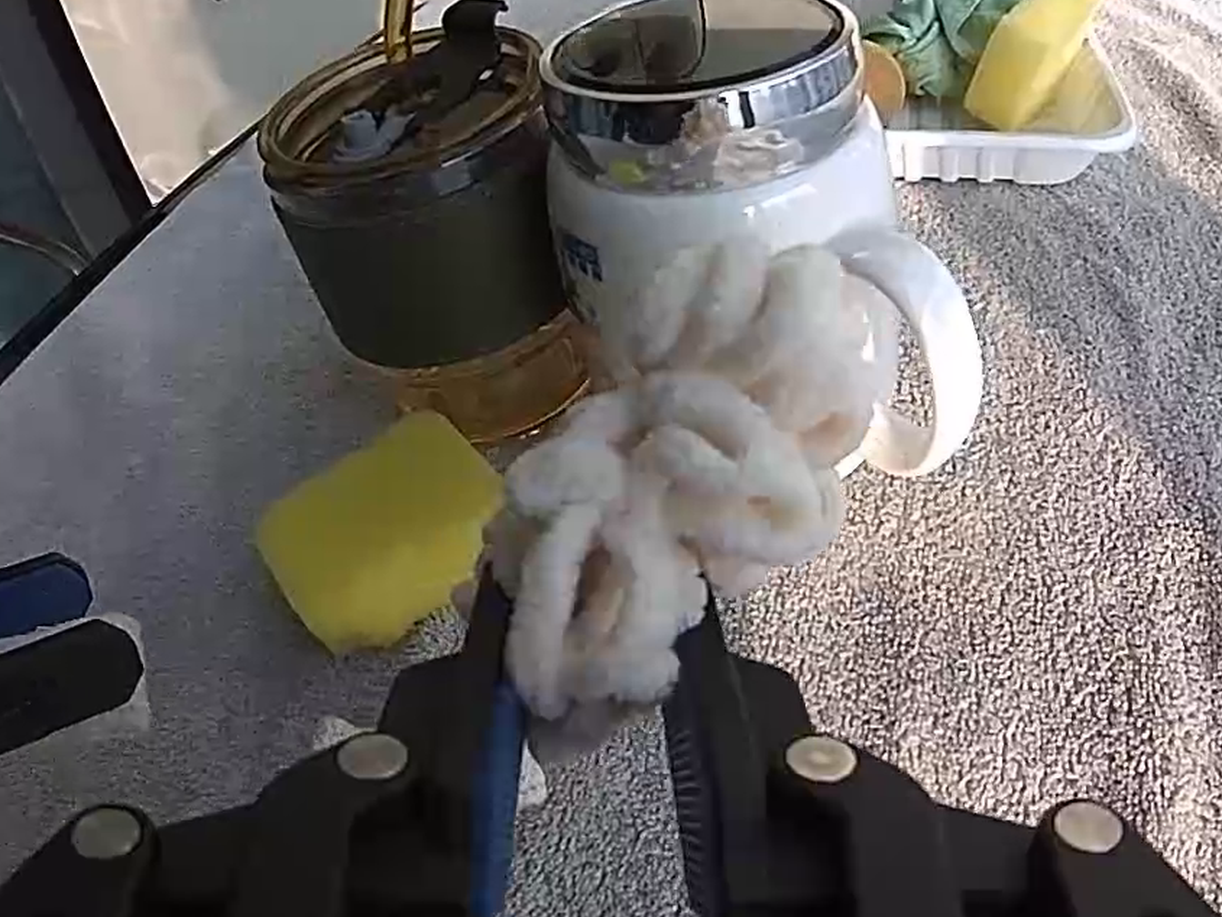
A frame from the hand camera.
### Which way should the green cloth at (943, 18) slide to reach the nearer side edge of the photo, right or left?
Right.

### Does the yellow sponge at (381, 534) fall inside the left half of the frame?
Yes.

